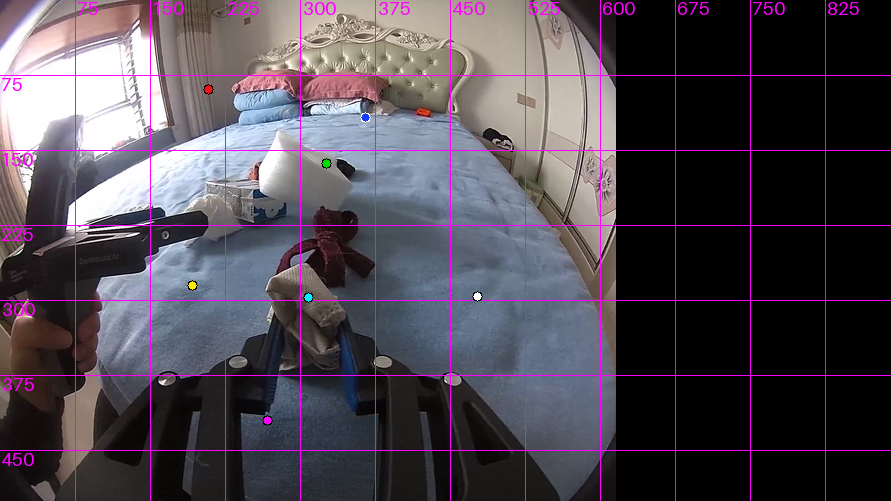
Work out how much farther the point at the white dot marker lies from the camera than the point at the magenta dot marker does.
46 mm
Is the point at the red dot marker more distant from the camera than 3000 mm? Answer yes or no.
no
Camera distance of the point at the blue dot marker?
1149 mm
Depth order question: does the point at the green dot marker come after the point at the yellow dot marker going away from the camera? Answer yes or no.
yes
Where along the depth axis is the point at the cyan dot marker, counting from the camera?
109 mm
